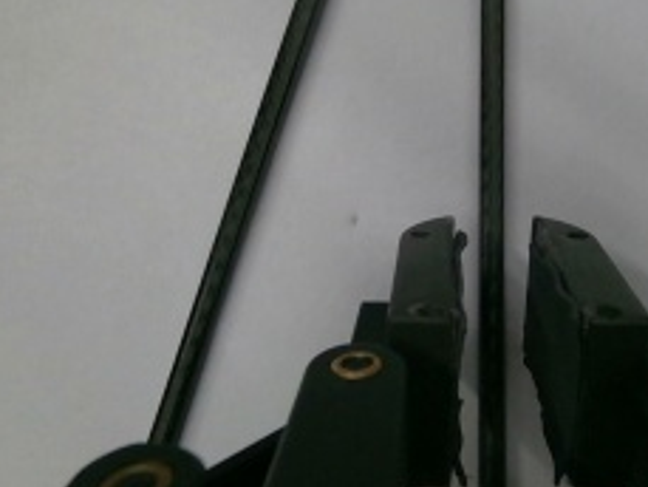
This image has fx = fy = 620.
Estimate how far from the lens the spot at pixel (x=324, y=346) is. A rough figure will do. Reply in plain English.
Close to 117 mm.

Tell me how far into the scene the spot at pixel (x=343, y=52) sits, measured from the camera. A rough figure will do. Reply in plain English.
About 129 mm.

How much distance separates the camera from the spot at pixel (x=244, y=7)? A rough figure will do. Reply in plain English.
Depth: 136 mm.

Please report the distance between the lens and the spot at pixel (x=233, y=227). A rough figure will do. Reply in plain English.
About 125 mm.

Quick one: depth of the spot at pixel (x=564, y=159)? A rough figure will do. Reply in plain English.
115 mm.

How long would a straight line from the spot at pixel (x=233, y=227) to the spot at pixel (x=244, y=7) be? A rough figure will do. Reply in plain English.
Around 49 mm.

